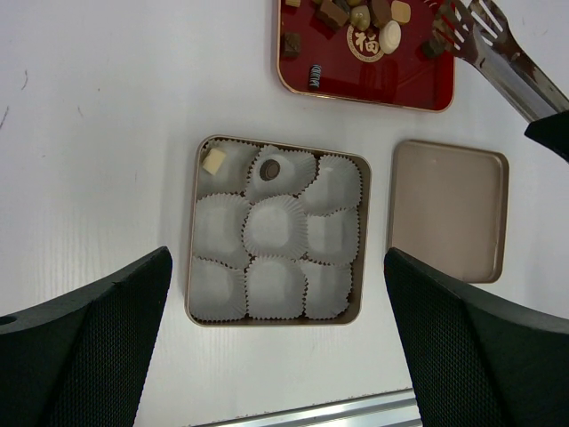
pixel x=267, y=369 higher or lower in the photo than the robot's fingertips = Lower.
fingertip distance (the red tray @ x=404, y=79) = 15.2 inches.
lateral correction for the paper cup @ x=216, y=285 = Left.
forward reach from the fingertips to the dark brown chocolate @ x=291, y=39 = 12.6 inches.
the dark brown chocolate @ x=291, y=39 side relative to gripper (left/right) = Right.
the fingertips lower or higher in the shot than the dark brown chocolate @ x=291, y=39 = Lower.
